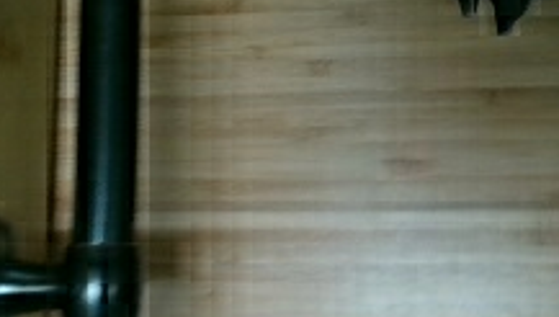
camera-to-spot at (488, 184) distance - 32.4 cm.
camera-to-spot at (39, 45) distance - 34.8 cm.
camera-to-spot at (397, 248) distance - 32.9 cm.
